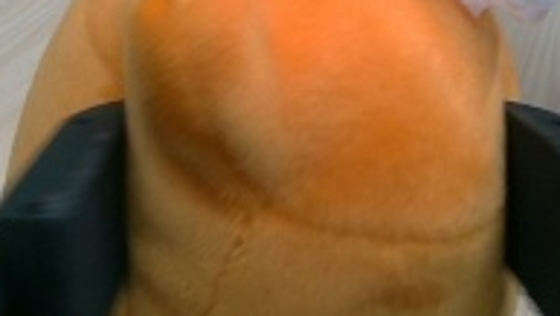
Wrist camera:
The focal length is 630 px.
What distance separates point x=126, y=85 from the camera? roughly 3.3 inches
What's the z-distance of point x=419, y=198 from the camera? roughly 3.2 inches
Guess how far point x=544, y=76 is from the lens. roughly 10.8 inches
What is the distance between the camera and point x=477, y=91? roughly 3.6 inches
Report the point-to-point distance between point x=544, y=76 and point x=477, y=91. roughly 8.1 inches
distance camera point x=477, y=236 roughly 3.4 inches
What is the distance between the camera and point x=427, y=236? roughly 3.3 inches
